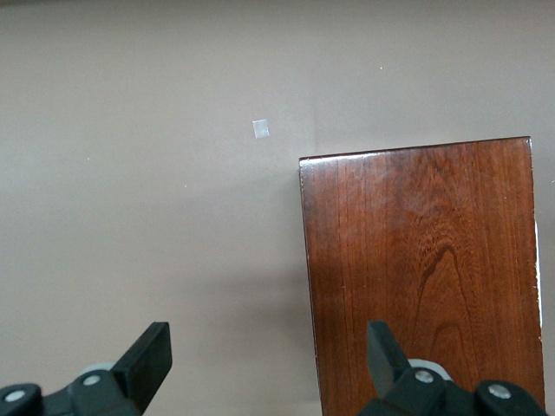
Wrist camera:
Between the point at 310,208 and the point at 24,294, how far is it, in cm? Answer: roughly 58.3 centimetres
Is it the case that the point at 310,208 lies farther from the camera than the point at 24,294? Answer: no
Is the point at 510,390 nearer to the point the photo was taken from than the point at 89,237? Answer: yes
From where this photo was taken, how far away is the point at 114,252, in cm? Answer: roughly 60.6 centimetres
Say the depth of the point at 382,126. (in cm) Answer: roughly 57.4 centimetres
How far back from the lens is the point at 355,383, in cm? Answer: roughly 38.7 centimetres
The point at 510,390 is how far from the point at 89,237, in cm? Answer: roughly 65.6 centimetres
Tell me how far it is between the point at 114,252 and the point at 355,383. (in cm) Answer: roughly 46.2 centimetres
